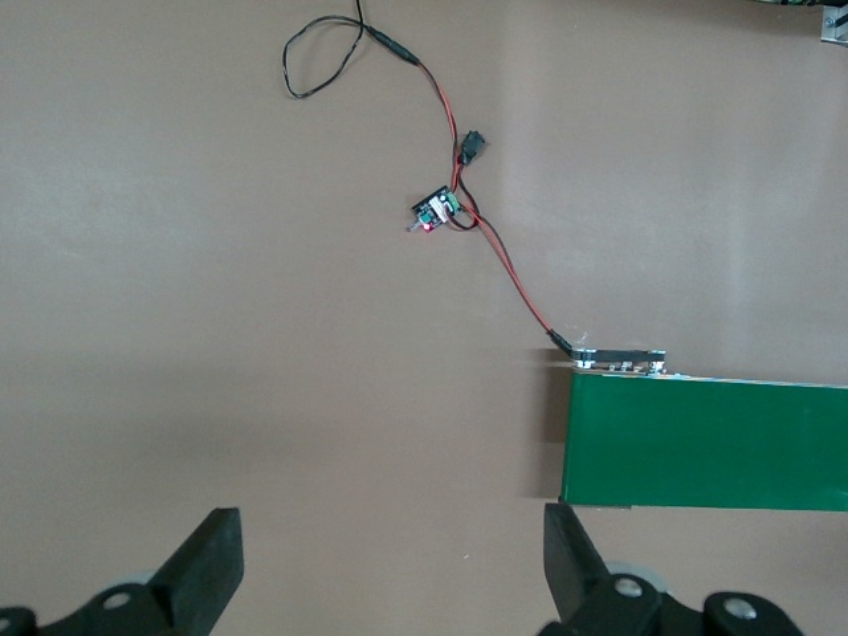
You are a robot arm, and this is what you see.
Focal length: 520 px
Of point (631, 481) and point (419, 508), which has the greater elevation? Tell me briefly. It's point (631, 481).
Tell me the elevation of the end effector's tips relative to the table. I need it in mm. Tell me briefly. I'd estimate 456 millimeters.
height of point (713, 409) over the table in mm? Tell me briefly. Its height is 70 millimeters.
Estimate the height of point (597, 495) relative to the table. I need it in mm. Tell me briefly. It's 70 millimeters up.
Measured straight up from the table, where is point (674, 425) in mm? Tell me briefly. Its height is 70 millimeters.
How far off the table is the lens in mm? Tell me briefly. The camera is at 615 millimeters.
